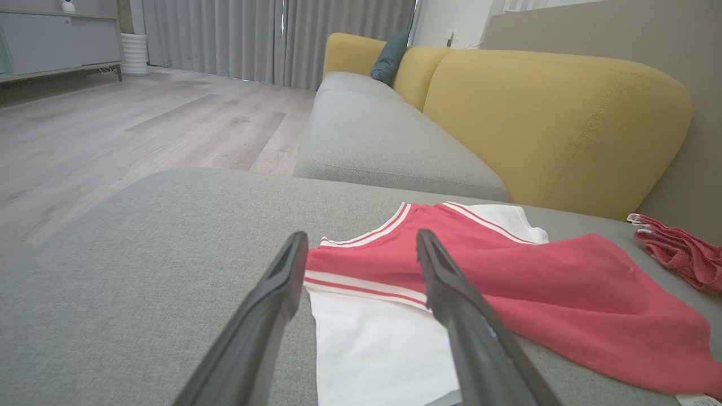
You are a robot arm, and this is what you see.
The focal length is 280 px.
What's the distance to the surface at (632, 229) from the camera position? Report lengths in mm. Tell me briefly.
Estimated at 521mm.
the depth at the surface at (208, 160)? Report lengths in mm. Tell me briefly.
Roughly 1315mm from the viewpoint.
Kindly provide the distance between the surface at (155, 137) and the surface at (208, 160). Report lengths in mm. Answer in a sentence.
They're about 408mm apart.
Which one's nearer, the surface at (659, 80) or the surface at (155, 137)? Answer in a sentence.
The closer one is the surface at (659, 80).
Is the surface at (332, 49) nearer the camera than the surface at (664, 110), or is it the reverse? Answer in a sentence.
The closer one is the surface at (664, 110).
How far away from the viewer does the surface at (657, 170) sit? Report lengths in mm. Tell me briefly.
About 640mm from the camera.
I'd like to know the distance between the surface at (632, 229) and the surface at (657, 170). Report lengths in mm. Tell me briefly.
Close to 267mm.
